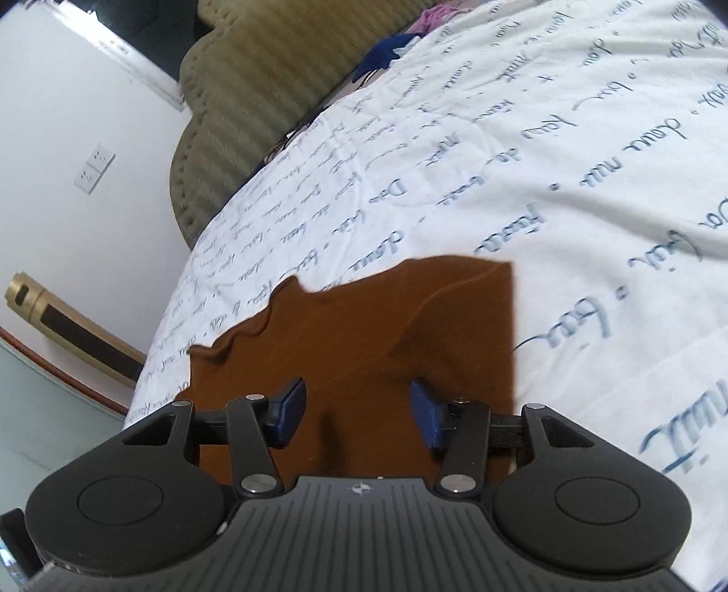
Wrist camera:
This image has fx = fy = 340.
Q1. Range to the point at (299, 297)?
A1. 273 mm.

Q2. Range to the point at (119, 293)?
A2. 1026 mm.

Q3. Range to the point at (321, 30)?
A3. 1070 mm.

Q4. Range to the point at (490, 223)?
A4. 188 mm.

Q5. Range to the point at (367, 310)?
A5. 211 mm.

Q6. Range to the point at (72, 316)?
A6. 780 mm.

